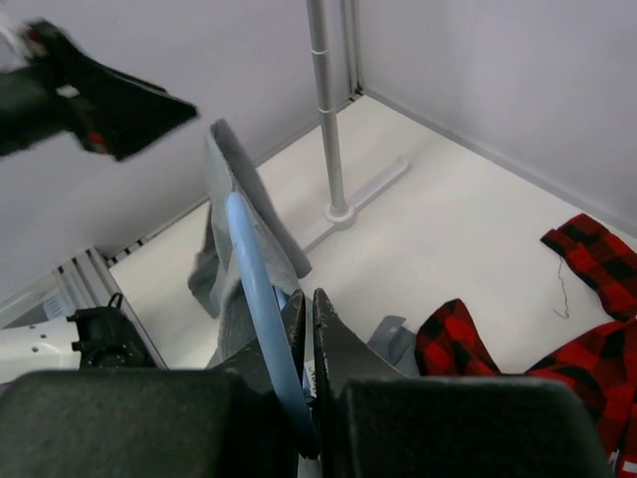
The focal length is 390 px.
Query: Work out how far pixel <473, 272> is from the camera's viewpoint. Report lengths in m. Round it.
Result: 0.64 m
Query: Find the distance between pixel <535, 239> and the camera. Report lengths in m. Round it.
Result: 0.66 m
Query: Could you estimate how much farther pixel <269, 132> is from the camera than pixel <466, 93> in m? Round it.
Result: 0.16 m
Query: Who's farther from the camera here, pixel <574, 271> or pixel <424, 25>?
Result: Pixel <424, 25>
